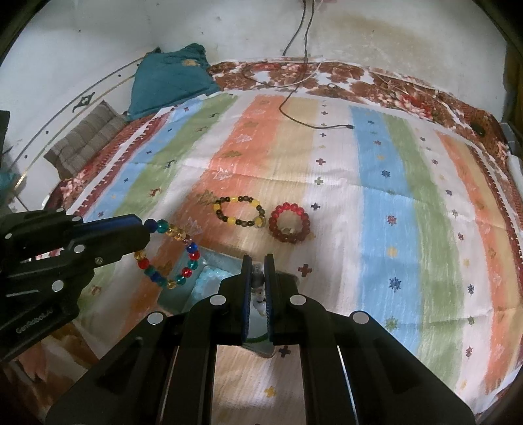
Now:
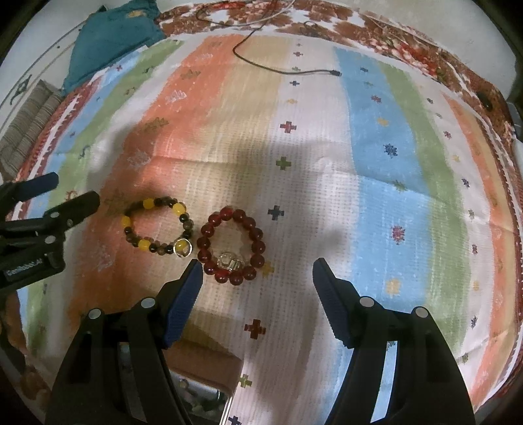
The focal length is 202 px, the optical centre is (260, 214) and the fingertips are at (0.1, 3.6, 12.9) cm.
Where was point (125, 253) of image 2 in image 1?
[214, 225]
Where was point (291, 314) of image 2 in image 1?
[327, 262]
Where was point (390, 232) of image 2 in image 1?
[386, 219]
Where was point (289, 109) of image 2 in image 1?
[320, 151]
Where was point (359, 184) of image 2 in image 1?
[363, 191]
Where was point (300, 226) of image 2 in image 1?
[330, 214]
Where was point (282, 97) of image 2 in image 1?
[316, 144]
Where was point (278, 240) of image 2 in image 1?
[317, 221]
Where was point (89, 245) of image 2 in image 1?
[181, 220]
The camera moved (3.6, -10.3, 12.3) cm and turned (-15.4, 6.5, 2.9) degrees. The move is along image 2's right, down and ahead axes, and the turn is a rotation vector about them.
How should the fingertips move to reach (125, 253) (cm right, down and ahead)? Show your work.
Match in image 1: (214, 225)
Lens distortion: too large to triangulate
Estimated depth ≈ 18.1 cm
Right of the camera ≈ -14.9 cm
Down from the camera ≈ 4.3 cm
From the fingertips = (right, down, depth) - fingertips = (-14.9, 4.3, 18.1) - (0.1, 3.6, 12.9) = (-15.0, 0.7, 5.2) cm
Would the fingertips close on that exact spot? no
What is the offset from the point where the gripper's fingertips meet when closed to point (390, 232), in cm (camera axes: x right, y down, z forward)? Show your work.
Match in image 1: (386, 219)
Lens distortion: significant, but it mostly cancels in the depth
With the camera's turn undone = (386, 219) rotated by (15.4, -6.5, -2.9) degrees = (358, 159)
Disparity in y = 159 - 232 = -73 px
Pixels from centre = 159 - 214 = -55 px
Depth = (focal length × move down - pixels from centre × move ahead) / disparity = (202 × (-10.3) - (-55) × 12.3) / (-73) = (-2080.6 - (-676.5)) / (-73) = -1404.1 / (-73) = 19.2 cm
Right of the camera ≈ 14.6 cm
Down from the camera ≈ 2.1 cm
From the fingertips = (right, down, depth) - fingertips = (14.6, 2.1, 19.2) - (0.1, 3.6, 12.9) = (14.5, -1.5, 6.3) cm
Would the fingertips close on that exact spot? no
